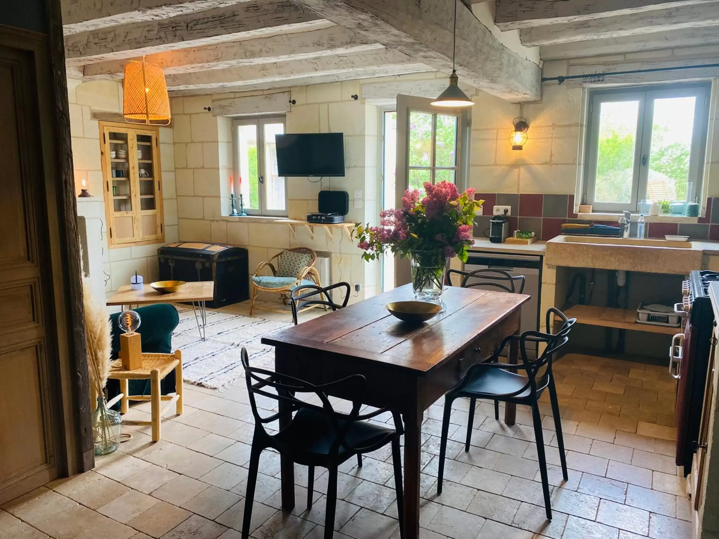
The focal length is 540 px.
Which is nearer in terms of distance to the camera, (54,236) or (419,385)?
(419,385)

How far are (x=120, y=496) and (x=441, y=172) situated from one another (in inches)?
133

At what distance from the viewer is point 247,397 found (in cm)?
365

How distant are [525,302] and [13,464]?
273 cm

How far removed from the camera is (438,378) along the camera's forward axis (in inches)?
84.7

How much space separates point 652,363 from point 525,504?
255cm

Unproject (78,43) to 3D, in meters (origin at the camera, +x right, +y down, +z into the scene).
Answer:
(-2.34, -1.88, 4.50)

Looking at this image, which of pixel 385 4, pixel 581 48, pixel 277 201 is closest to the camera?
pixel 385 4

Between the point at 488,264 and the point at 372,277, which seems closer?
the point at 488,264

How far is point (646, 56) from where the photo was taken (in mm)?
4277

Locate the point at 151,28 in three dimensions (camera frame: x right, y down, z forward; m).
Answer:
(-1.59, -1.84, 4.12)

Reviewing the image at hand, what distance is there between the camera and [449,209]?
2.64 m

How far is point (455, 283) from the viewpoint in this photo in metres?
4.64

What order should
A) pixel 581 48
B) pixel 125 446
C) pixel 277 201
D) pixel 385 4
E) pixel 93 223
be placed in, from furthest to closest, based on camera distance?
1. pixel 277 201
2. pixel 93 223
3. pixel 581 48
4. pixel 125 446
5. pixel 385 4

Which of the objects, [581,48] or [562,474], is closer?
[562,474]

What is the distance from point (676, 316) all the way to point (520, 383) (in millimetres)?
2077

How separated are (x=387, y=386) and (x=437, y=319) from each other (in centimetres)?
69

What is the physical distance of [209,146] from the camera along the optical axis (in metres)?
6.74

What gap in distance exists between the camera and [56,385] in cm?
260

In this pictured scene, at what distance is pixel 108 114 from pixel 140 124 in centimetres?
42

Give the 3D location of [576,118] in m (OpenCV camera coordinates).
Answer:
(1.83, -1.27, 4.56)

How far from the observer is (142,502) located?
2.46 metres

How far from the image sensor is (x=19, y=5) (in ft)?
7.62
